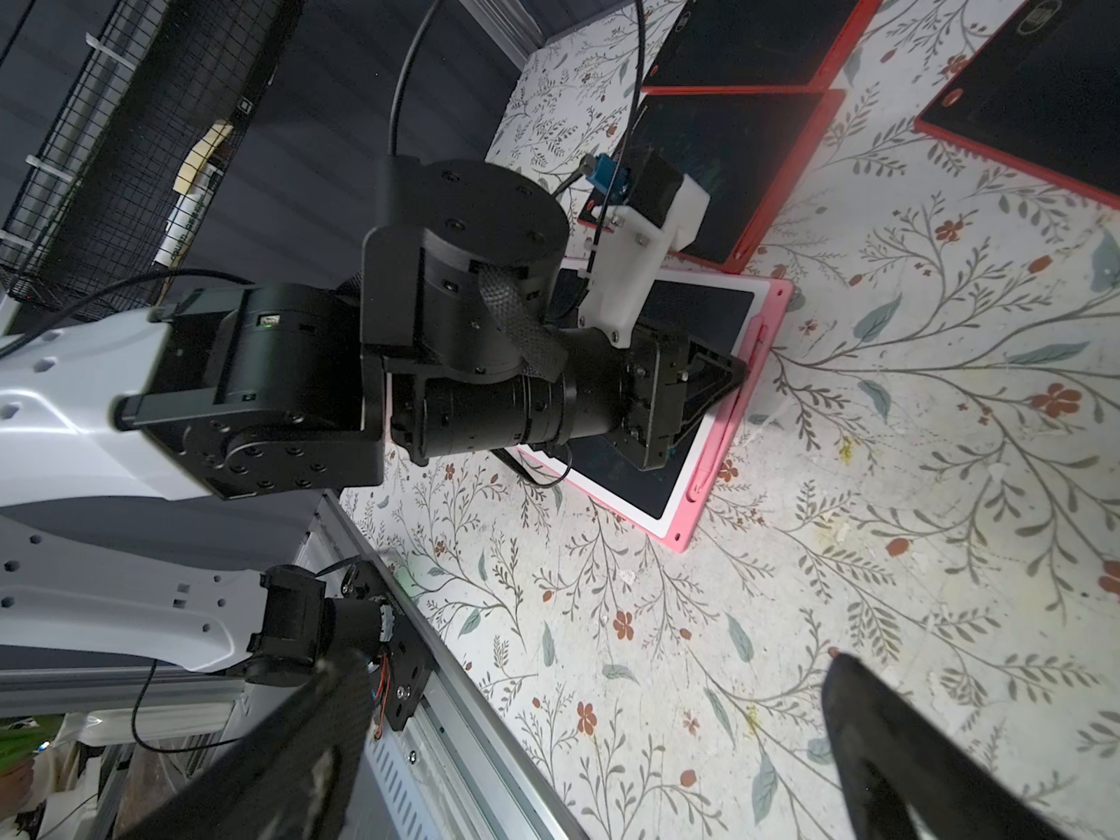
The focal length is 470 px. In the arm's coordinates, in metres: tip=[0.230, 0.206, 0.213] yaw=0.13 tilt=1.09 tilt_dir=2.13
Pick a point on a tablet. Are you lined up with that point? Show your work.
Tablet: at (712, 465)
Going straight down, the gripper lands at: (851, 677)
Gap right in the image ~ -0.059 m
Gap up in the image ~ 0.118 m
Image right, in the arm's axes = (cos(yaw), sin(yaw)) = (cos(0.13), sin(0.13)) = (0.992, 0.130)
Image up, in the arm's axes = (-sin(yaw), cos(yaw)) = (-0.130, 0.992)
Move = gap right * image right + gap up * image up = -0.059 * (0.992, 0.130) + 0.118 * (-0.130, 0.992) = (-0.074, 0.109) m
Target = tip + move = (0.230, 0.206) + (-0.074, 0.109) = (0.156, 0.315) m
Length of the move = sqrt((-0.074)**2 + 0.109**2) = 0.132 m
Lined up (within 0.02 m)? 0.132 >= 0.02, so no
